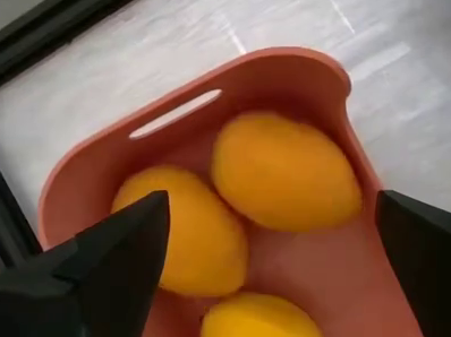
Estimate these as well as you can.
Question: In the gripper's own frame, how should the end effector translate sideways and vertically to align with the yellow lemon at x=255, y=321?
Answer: Left: 3 mm, down: 87 mm

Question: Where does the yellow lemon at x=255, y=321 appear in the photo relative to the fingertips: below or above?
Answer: Below

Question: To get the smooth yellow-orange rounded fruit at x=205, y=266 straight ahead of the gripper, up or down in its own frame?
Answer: Down

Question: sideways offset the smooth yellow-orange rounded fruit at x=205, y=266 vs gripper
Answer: Left: 27 mm

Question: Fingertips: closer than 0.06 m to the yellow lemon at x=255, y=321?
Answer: No

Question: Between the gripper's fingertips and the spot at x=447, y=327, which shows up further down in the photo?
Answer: The spot at x=447, y=327

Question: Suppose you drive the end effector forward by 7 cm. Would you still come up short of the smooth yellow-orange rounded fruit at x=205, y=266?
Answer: No

